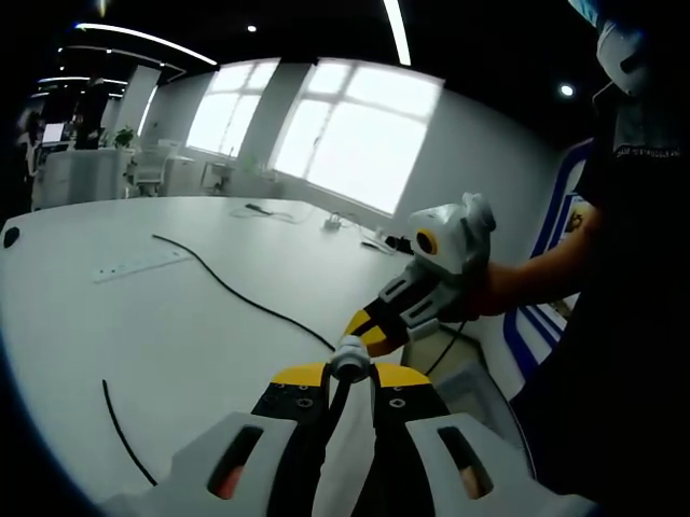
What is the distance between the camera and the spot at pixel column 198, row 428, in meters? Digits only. 0.173
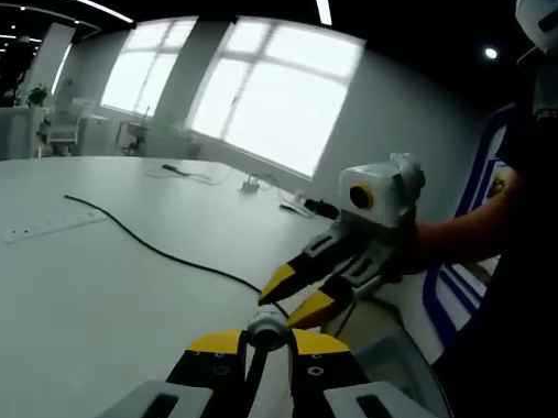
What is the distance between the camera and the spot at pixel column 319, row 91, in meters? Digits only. 2.318
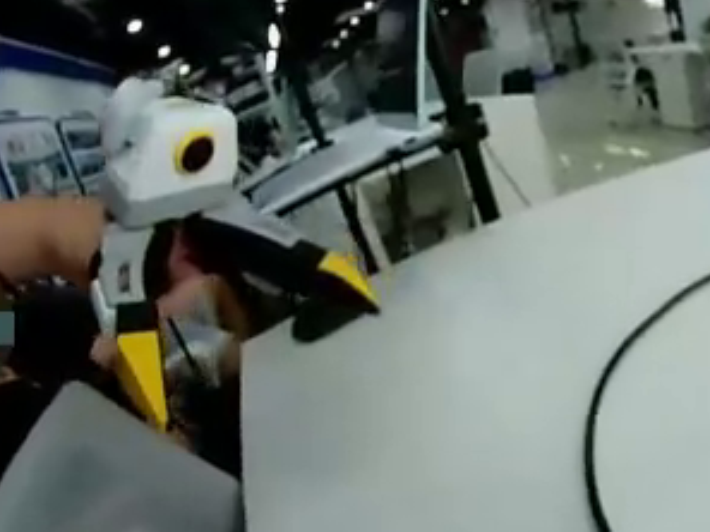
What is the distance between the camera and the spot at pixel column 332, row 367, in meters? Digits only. 0.482
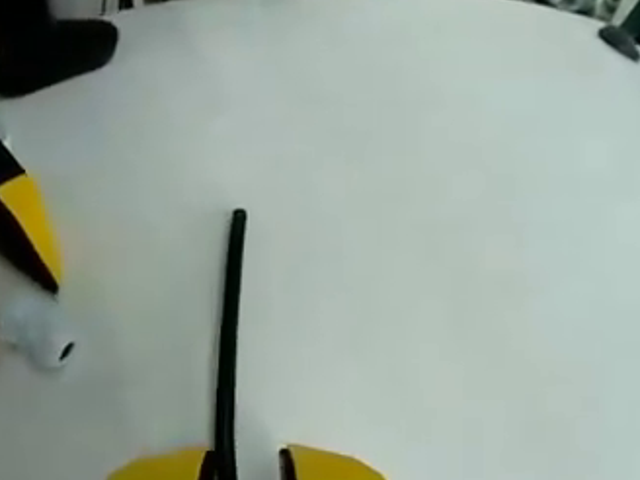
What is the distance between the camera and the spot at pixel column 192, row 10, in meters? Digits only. 0.302
